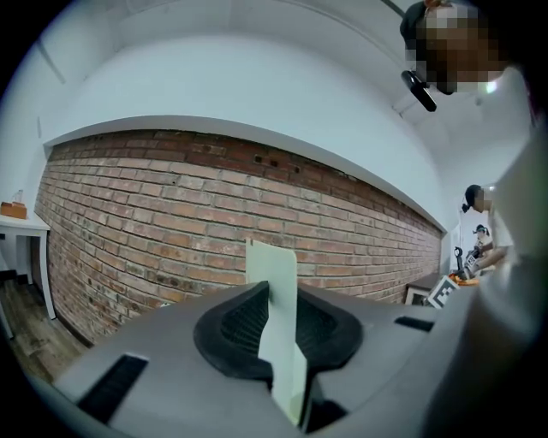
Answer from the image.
Query: how about pixel (373,259), is it farther than 1 m from the camera
Result: No.
Query: distance camera pixel (209,273)
(Unit: m)
Result: 0.459
Query: what is distance of pixel (342,174) to the camera
(Unit: m)
Result: 0.697
Query: distance from camera to pixel (174,227) in m?
Result: 0.446
Query: Say the depth of pixel (343,217). (Unit: m)
Result: 0.659
Query: Is pixel (223,112) farther from the camera than pixel (289,157)?
Result: No.
Query: I'd like to know the distance between pixel (342,174) and pixel (289,157). (Unit: m)
Result: 0.337
Query: If I drew a straight line from pixel (343,217) to pixel (373,259), how long would it be in m?
Result: 0.370
